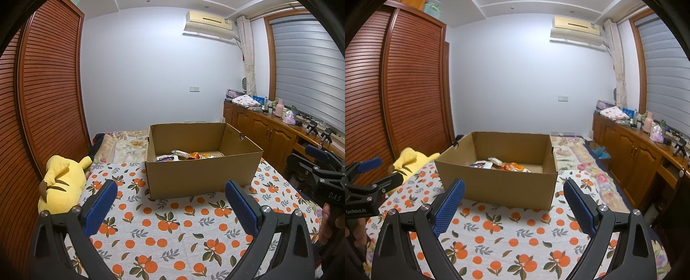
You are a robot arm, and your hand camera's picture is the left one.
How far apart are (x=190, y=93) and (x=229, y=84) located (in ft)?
2.549

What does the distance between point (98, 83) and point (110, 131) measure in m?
0.836

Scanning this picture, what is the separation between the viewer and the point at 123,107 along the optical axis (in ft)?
6.490

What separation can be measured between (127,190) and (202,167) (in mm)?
218

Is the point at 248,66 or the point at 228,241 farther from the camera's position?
the point at 248,66

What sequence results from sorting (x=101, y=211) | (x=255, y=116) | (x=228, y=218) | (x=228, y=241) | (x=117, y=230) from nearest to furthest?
(x=101, y=211), (x=228, y=241), (x=117, y=230), (x=228, y=218), (x=255, y=116)

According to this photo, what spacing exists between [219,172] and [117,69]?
2060 mm

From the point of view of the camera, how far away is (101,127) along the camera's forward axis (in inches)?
80.41

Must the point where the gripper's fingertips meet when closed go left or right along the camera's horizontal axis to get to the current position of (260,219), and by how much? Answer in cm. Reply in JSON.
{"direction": "right", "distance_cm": 5.3}

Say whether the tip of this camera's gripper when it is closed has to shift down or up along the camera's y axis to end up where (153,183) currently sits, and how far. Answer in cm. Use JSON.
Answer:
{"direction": "down", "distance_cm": 5.7}

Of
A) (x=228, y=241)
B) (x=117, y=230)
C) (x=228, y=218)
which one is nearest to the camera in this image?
(x=228, y=241)

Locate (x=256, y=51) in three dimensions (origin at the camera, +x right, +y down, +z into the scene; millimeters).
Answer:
(1409, -1503, 1432)

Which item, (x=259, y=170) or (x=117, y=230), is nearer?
(x=117, y=230)

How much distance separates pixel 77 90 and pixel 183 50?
1.665m

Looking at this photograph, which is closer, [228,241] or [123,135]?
[228,241]

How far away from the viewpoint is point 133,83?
1.835 meters

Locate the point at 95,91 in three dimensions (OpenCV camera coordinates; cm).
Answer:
(-120.8, -82.3, 175.6)

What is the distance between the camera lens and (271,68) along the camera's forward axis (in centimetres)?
128.7

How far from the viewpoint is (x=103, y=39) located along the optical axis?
1.393 metres

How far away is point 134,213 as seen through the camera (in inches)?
10.74

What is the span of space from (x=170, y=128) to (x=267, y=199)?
0.404 meters

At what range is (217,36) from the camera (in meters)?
1.611

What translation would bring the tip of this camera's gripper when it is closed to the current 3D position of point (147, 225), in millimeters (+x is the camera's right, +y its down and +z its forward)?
(-52, 146, 116)

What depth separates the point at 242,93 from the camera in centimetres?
187.1

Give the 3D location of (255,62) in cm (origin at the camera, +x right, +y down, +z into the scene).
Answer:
(140.4, -134.8, 157.7)

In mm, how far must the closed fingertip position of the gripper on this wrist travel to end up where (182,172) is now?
154

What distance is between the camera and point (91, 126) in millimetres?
1988
